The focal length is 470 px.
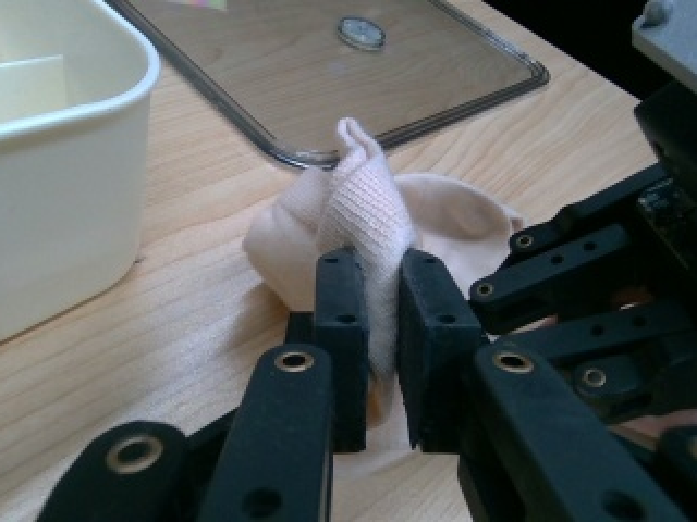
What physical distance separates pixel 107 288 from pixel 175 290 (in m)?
0.022

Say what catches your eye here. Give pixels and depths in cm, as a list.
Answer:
- sock (362, 212): 9.8 cm

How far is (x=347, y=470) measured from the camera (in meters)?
0.147

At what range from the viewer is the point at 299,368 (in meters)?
0.068

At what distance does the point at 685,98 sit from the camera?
116mm

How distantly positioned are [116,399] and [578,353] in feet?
0.430

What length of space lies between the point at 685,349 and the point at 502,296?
0.158 feet

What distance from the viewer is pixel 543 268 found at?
0.498 feet

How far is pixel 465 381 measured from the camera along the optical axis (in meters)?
0.075

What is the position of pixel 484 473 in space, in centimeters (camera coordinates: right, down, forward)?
(2.0, 3.1, 6.9)

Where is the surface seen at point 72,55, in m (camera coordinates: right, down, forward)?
(-0.089, -0.066, 0.147)

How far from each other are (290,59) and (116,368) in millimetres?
225

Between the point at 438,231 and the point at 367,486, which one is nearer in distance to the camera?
the point at 367,486

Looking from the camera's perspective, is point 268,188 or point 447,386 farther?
point 268,188

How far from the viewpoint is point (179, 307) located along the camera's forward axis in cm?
16.4

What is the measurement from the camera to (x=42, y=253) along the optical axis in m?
0.120

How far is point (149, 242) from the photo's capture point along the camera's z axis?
6.98 inches

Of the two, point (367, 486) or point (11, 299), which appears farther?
point (367, 486)
